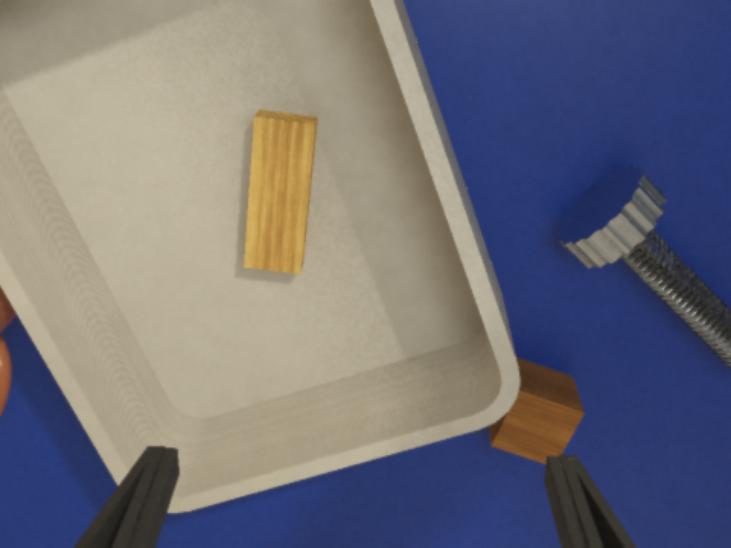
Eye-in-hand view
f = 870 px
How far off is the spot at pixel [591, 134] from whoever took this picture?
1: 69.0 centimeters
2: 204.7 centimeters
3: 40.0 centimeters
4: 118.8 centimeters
3
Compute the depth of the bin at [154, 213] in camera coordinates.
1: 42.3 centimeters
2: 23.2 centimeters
1
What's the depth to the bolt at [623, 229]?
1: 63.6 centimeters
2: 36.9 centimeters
2
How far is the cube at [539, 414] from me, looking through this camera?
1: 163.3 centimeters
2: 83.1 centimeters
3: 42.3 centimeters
3
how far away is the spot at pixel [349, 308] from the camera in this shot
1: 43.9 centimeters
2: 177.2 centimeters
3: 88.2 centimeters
1
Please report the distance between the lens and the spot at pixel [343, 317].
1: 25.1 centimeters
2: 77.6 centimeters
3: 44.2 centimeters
3
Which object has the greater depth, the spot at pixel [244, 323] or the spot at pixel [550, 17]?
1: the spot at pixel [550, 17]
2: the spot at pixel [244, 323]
2
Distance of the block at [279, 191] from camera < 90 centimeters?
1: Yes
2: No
1
